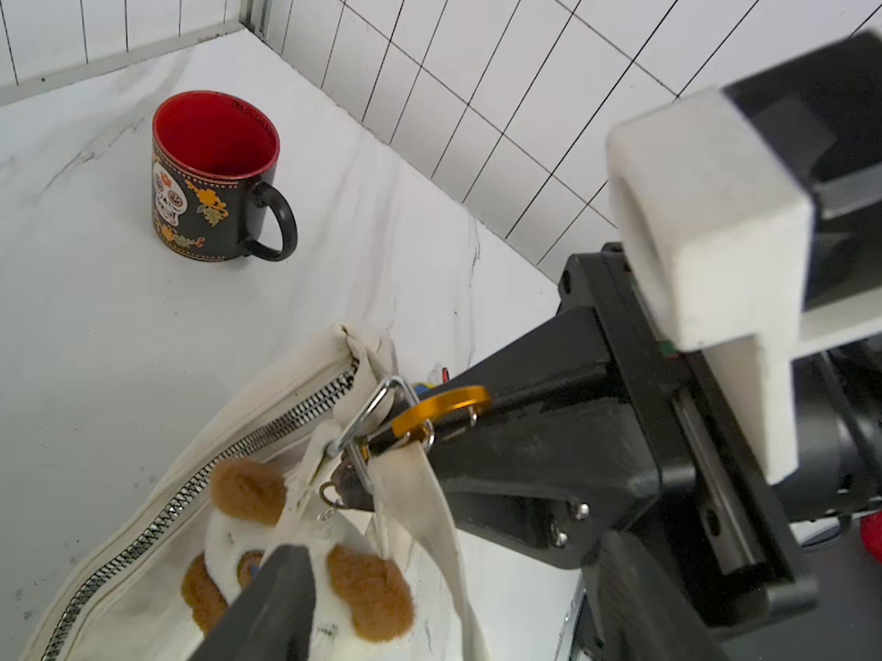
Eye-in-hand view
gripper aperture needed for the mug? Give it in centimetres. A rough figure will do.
10
